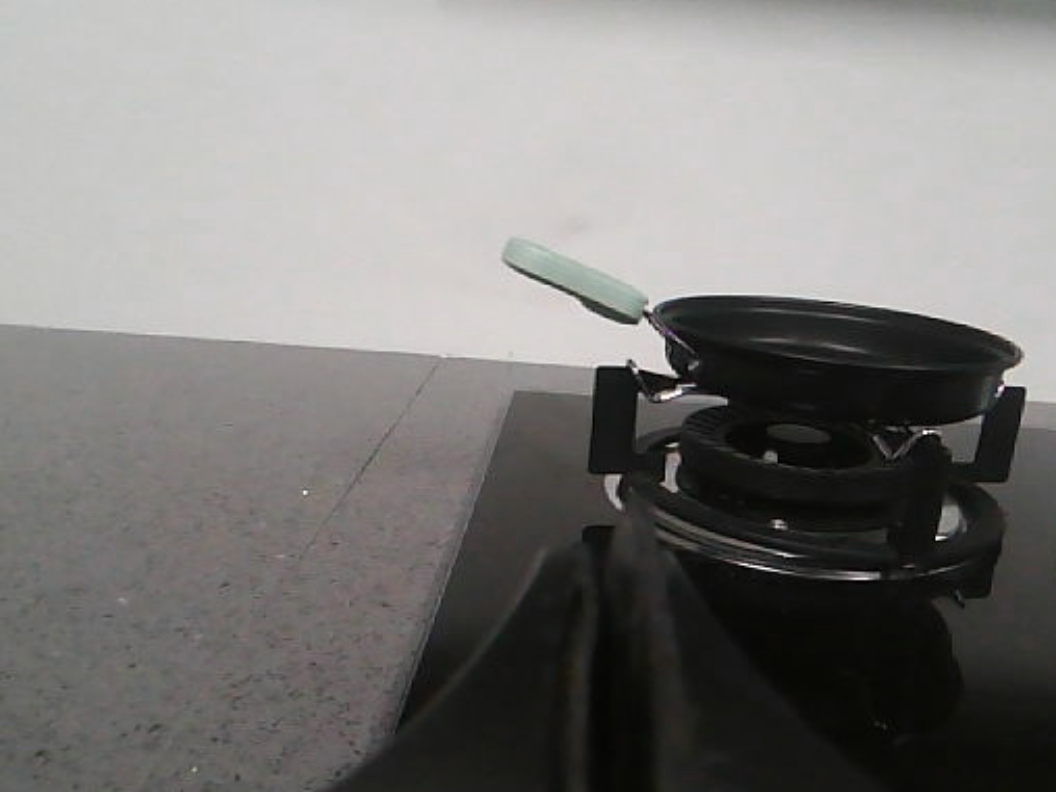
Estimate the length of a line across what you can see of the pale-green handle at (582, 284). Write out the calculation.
Real span ≈ 6.2 cm
Endpoints: (505, 245), (644, 315)
Apparent span = √((644 - 505)² + (315 - 245)²) = 156 px
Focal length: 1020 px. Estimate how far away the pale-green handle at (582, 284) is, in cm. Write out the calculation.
Depth = focal length × real span / apparent span = 1020 × 6.2 / 156 = 40.5 cm
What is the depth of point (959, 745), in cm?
30.2
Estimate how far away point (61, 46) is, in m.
0.694
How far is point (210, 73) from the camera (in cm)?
70.0
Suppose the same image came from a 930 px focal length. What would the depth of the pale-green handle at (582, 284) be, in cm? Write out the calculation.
Depth = focal length × real span / apparent span = 930 × 6.2 / 156 = 37.0 cm
